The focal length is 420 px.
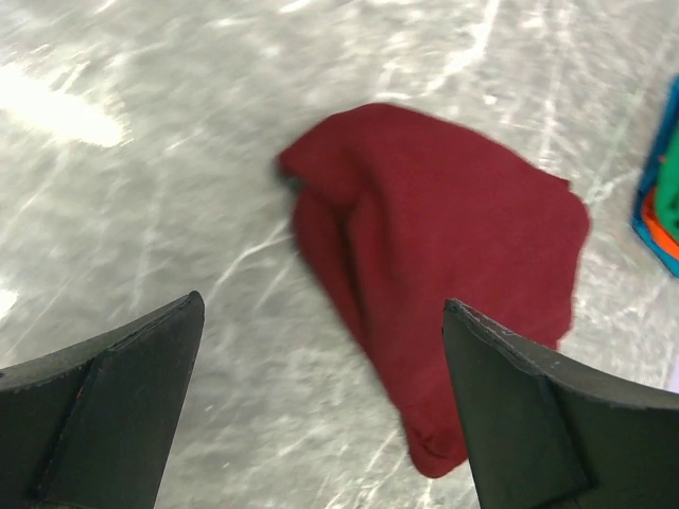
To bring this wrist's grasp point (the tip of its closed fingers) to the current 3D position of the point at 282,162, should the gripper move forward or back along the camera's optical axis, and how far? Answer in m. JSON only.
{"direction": "forward", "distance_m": 0.096}

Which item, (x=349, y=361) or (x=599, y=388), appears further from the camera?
(x=349, y=361)

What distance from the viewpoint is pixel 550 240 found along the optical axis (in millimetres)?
350

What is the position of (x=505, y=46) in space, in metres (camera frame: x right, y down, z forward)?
(0.146, -0.184, 0.359)

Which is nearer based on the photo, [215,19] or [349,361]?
[215,19]

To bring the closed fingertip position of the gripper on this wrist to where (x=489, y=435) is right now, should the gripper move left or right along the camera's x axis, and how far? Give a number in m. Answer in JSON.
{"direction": "right", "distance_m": 0.043}

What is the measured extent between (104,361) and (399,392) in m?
0.253

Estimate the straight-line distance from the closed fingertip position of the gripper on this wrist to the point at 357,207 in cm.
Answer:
10.9

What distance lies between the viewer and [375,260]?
0.827ft

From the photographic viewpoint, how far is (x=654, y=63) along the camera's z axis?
1.643ft

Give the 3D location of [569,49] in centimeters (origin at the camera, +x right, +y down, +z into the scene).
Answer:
(23.0, -20.7, 40.8)

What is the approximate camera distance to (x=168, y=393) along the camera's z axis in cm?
12.0

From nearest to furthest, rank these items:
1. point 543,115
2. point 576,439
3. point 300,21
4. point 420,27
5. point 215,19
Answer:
1. point 576,439
2. point 215,19
3. point 300,21
4. point 420,27
5. point 543,115

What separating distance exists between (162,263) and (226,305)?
4.6 cm

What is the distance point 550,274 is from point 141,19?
0.338 meters

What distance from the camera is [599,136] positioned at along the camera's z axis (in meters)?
0.460

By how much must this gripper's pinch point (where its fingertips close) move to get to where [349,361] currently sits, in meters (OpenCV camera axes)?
(0.015, 0.061, 0.165)

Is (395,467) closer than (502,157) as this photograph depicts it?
No

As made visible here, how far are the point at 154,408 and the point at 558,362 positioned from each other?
0.332 ft

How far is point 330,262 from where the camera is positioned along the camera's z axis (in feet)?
0.870

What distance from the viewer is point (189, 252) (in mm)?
242

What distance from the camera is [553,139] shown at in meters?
0.414

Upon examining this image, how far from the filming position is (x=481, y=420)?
10.8cm

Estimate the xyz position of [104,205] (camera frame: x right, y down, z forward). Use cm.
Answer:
(-12.2, -2.7, 21.5)

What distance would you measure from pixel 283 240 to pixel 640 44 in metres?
0.498

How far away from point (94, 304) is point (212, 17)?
171 mm

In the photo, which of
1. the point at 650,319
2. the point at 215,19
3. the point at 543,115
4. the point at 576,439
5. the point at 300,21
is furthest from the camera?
the point at 650,319
